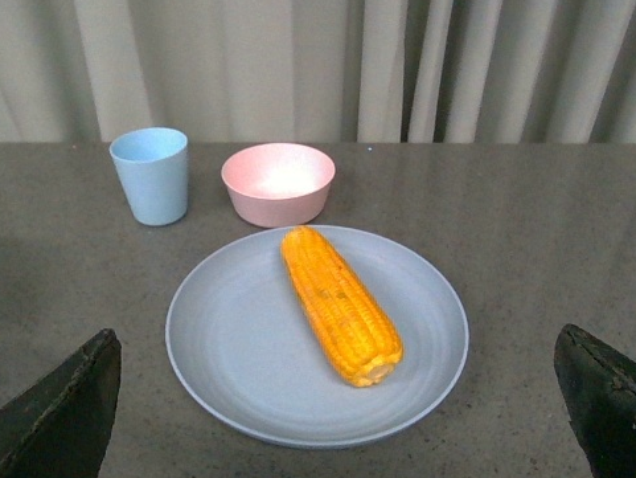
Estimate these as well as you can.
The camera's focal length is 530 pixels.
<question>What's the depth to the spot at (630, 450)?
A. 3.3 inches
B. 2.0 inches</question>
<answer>A.</answer>
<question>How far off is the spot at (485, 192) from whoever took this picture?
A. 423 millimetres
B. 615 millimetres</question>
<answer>B.</answer>
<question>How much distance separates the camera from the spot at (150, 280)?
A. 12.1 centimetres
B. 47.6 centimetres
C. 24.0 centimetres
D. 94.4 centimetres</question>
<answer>B.</answer>
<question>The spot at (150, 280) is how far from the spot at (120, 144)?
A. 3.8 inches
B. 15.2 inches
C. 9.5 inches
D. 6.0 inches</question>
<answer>D.</answer>
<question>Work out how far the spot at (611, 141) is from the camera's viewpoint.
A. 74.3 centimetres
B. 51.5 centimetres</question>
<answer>A.</answer>
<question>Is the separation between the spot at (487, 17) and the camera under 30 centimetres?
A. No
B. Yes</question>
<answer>A.</answer>
